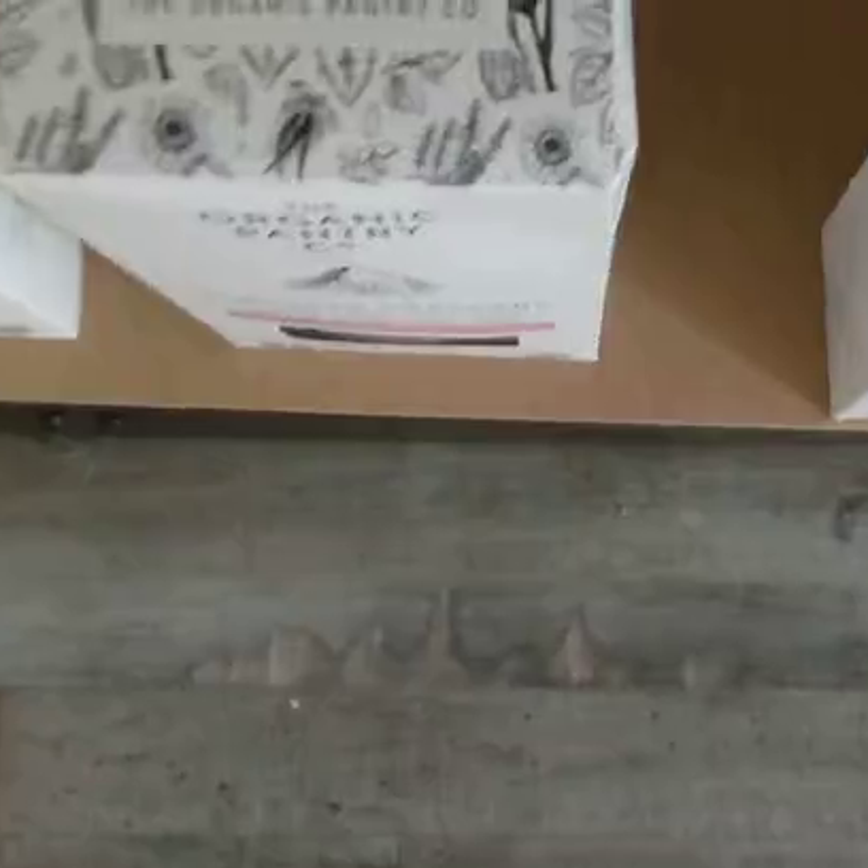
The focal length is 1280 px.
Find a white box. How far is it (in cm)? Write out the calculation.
Position in the image: (354, 175)
Opposite edges: (5, 179), (628, 179)
Size in the image = 628 - 5 = 623 px
Real size ≈ 11.9 cm
Distance = focal length × real size / size in the image = 1280 × 11.9 / 623 = 24.4 cm
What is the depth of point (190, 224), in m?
0.27
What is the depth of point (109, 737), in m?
0.48
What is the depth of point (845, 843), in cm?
48.7
